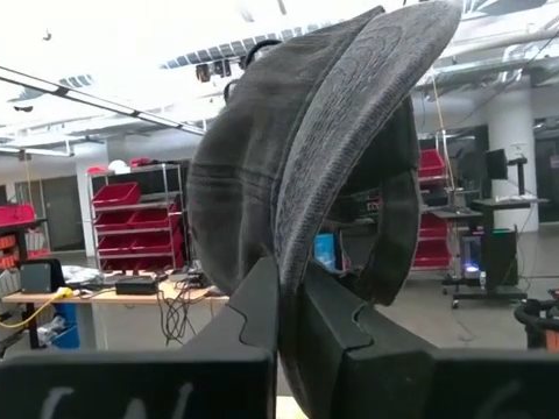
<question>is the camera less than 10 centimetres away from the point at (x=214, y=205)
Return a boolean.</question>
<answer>false</answer>
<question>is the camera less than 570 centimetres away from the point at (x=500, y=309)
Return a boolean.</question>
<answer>true</answer>
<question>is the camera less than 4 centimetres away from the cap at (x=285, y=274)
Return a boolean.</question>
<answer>false</answer>
